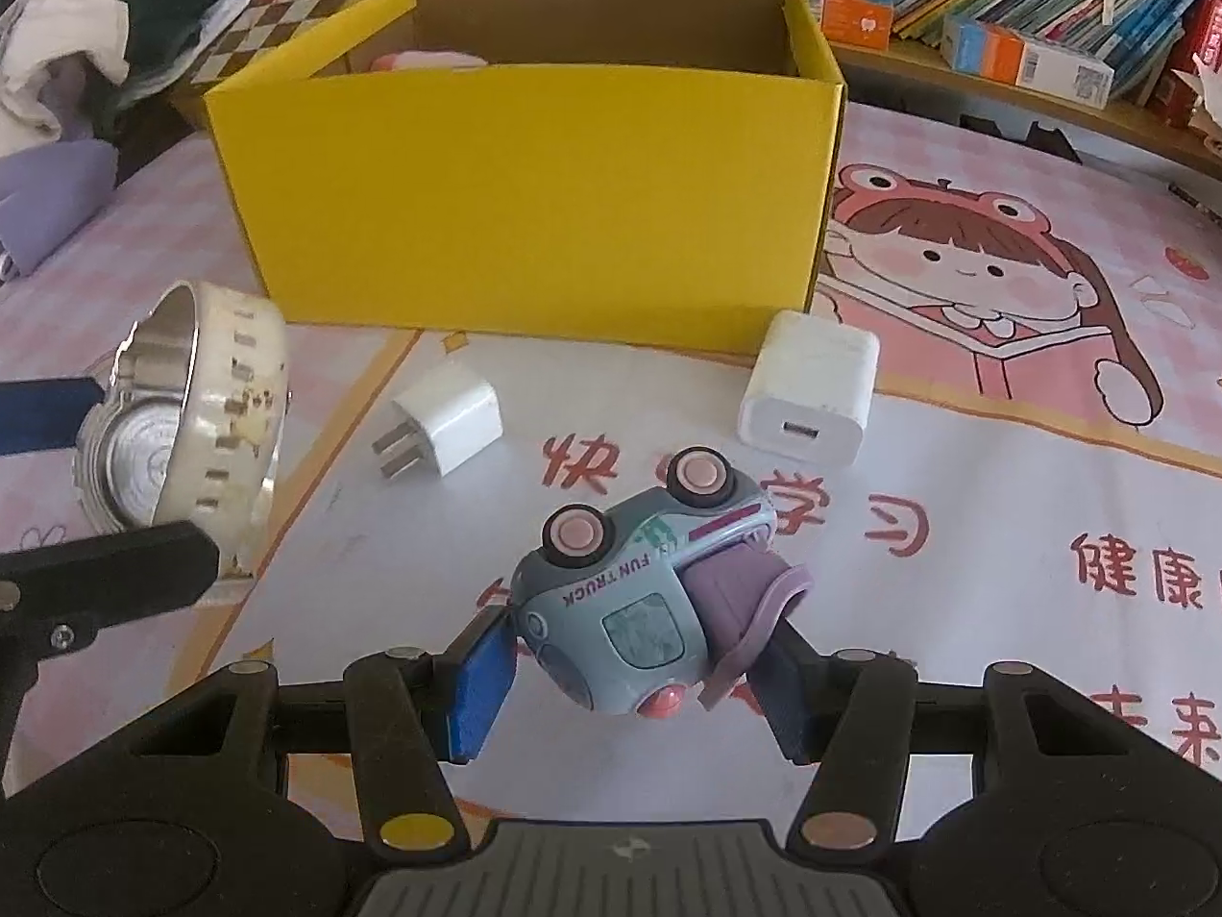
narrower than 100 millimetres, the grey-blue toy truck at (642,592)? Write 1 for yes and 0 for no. 1
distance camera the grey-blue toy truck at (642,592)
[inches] 5.0 inches from the camera.
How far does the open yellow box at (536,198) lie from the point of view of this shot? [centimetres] Estimated at 24.2 centimetres.
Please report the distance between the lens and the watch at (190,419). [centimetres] Somewhere near 11.2 centimetres.
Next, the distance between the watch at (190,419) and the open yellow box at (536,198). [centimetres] The distance is about 16.1 centimetres.
